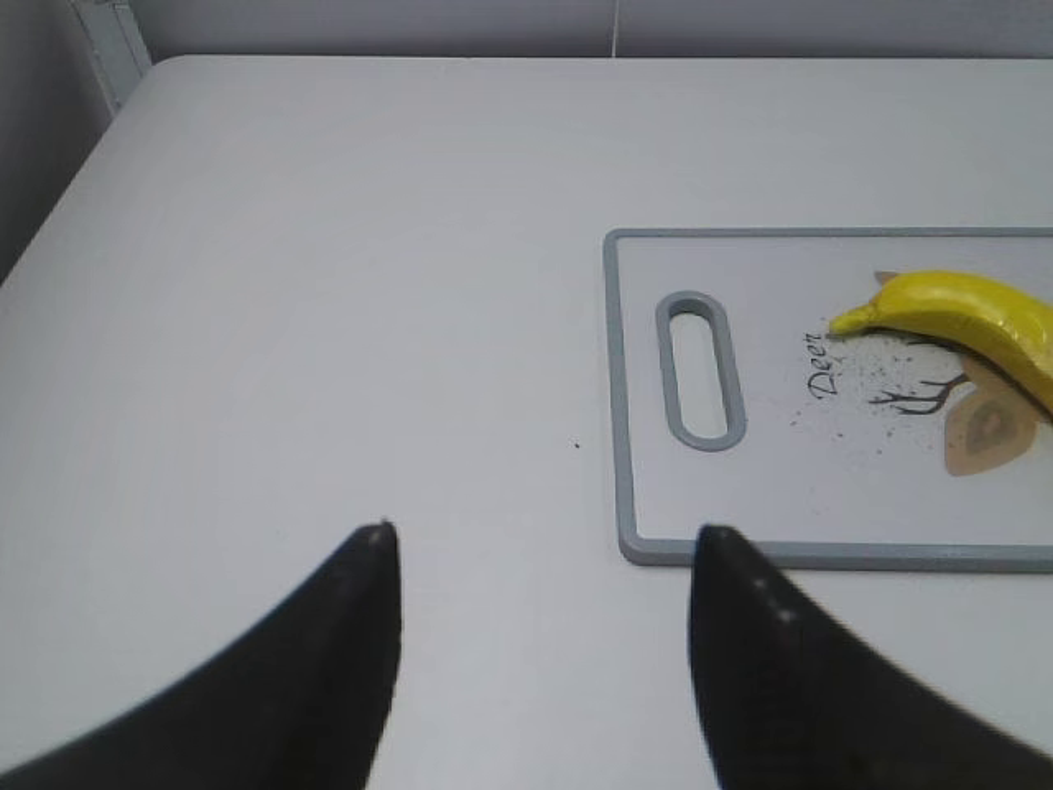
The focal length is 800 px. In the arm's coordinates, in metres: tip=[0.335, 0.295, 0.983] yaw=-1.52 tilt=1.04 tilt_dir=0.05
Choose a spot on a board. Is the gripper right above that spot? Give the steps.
Board: pixel (774, 494)
Going straight down, the gripper lands: below the picture
Gap right in the picture: about 0.112 m
Gap up in the picture: about 0.148 m
Picture right, in the arm's axes = (cos(yaw), sin(yaw)) = (cos(-1.52), sin(-1.52)) = (0.051, -0.999)
Picture up, in the arm's axes = (-sin(yaw), cos(yaw)) = (0.999, 0.051)
Move = gap right * picture right + gap up * picture up = 0.112 * (0.051, -0.999) + 0.148 * (0.999, 0.051) = (0.154, -0.104) m
Target = tip + move = (0.335, 0.295) + (0.154, -0.104) = (0.489, 0.191) m
Length of the move = sqrt(0.154^2 + (-0.104)^2) = 0.186 m
Lined up (within 0.02 m)? 0.186 >= 0.02, so no
